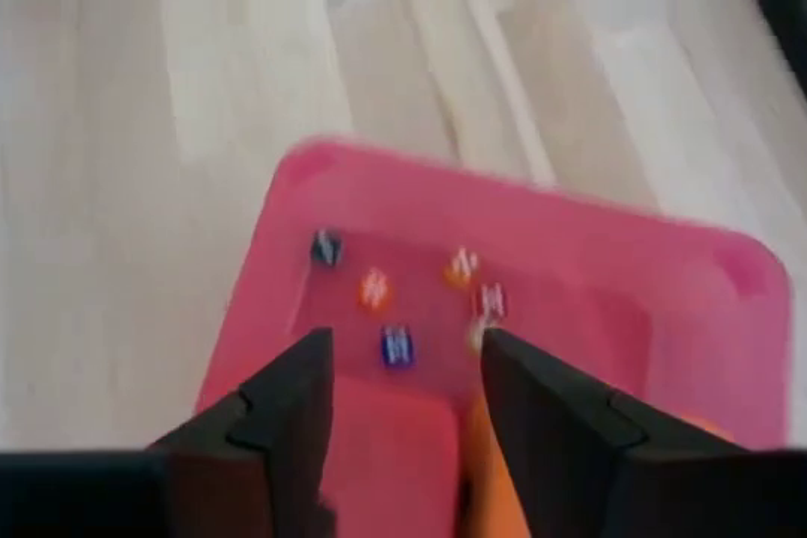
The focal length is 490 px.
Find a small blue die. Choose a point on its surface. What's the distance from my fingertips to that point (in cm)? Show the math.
Where the fingertips would meet: pixel (416, 352), depth ≈ 10.9 cm
Small blue die: pixel (395, 335), depth ≈ 22.9 cm
Forward = object depth - fingertip depth = 22.9 - 10.9 = 12.0 cm
Right of the fingertips ≈ 0.2 cm
Down from the fingertips ≈ 1.2 cm
Distance = √(forward² + right² + down²) = √(12.0² + 0.2² + 1.2²) = 12.1 cm
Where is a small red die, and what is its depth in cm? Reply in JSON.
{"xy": [487, 293], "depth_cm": 23.5}
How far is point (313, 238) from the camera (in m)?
0.244
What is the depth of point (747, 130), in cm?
25.7
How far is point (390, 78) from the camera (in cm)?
26.9
